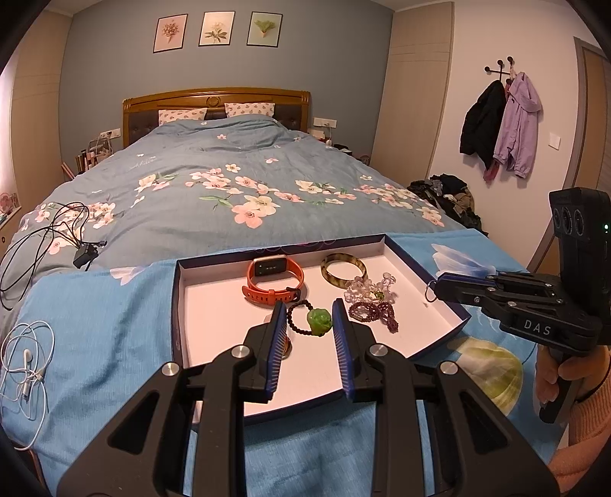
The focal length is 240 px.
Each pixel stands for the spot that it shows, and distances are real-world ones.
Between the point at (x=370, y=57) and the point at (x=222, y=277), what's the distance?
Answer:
About 2.74 m, straight-line.
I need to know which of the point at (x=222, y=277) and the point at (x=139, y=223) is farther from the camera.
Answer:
The farther one is the point at (x=139, y=223).
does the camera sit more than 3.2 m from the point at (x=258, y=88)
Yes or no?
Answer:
No
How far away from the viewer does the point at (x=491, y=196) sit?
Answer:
It's 1.28 m away.
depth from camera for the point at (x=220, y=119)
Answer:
Approximately 1.71 m.
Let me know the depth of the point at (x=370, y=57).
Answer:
Its depth is about 1.87 m.
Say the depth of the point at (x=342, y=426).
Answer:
Close to 0.15 m.
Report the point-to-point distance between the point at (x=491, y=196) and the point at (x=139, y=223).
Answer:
It comes to 1.91 m.
